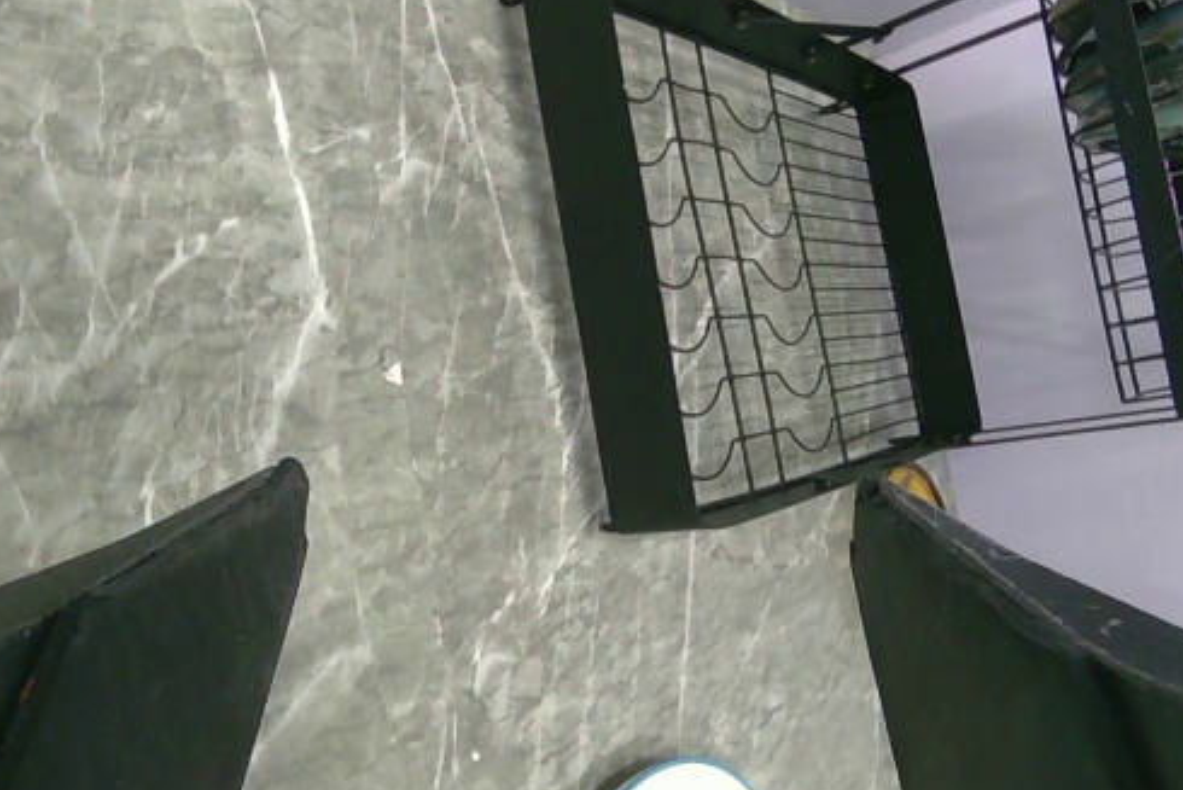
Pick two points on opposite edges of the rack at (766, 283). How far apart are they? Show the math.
Actual span ≈ 29.8 cm
Opposite edges: (567, 247), (1153, 115)
Span in pixels = √((1153 − 567)² + (247 − 115)²) = 601 px
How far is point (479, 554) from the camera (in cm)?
40.6
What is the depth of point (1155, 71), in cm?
50.6
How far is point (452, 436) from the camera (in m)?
0.407
